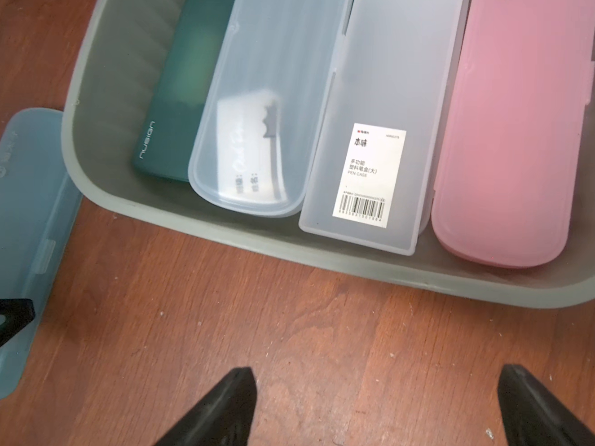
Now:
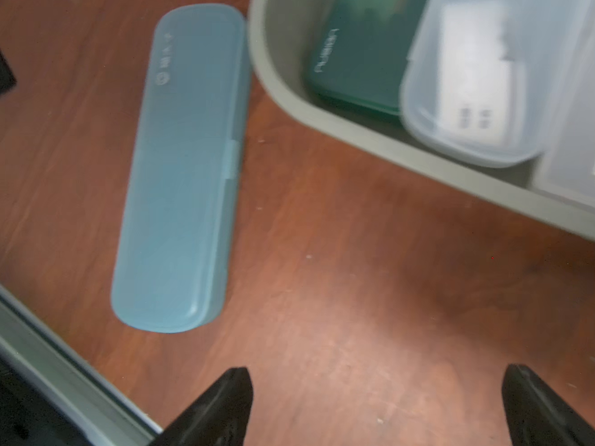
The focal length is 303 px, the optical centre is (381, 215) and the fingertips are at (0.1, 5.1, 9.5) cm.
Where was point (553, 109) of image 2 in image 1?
[310, 168]
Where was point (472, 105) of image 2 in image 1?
[244, 175]
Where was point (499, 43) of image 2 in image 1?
[263, 124]
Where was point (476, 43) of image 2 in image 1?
[243, 127]
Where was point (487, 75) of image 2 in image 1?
[253, 150]
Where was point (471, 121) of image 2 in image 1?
[245, 188]
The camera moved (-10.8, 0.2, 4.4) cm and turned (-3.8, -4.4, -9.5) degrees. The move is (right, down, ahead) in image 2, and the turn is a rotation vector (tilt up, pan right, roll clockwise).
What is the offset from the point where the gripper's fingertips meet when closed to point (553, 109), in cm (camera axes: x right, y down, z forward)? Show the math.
Same point in image 1: (310, 168)
Lens distortion: small
With the camera's turn undone = (310, 168) rotated by (3.8, 4.4, 9.5) degrees = (344, 139)
Shift in x = 344 - 553 = -209 px
Pixels from centre = 344 - 381 = -37 px
Depth = (focal length × move right - pixels from centre × move ahead) / shift = (303 × (-10.8) - (-37) × 4.4) / (-209) = (-3272.4 - (-162.8)) / (-209) = -3109.6 / (-209) = 14.9 cm
Right of the camera ≈ 8.5 cm
Down from the camera ≈ -4.9 cm
From the fingertips = (right, down, depth) - fingertips = (8.5, -4.9, 14.9) - (0.1, 5.1, 9.5) = (8.4, -10.0, 5.4) cm
Between the fingers? no
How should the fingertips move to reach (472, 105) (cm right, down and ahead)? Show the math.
Same point in image 1: (244, 175)
Lens distortion: small
With the camera's turn undone = (244, 175) rotated by (3.8, 4.4, 9.5) degrees = (279, 136)
Shift in x = 279 - 472 = -193 px
Pixels from centre = 279 - 381 = -102 px
Depth = (focal length × move right - pixels from centre × move ahead) / shift = (303 × (-10.8) - (-102) × 4.4) / (-193) = (-3272.4 - (-448.8)) / (-193) = -2823.6 / (-193) = 14.6 cm
Right of the camera ≈ 4.4 cm
Down from the camera ≈ -4.9 cm
From the fingertips = (right, down, depth) - fingertips = (4.4, -4.9, 14.6) - (0.1, 5.1, 9.5) = (4.3, -10.0, 5.1) cm
Between the fingers? no
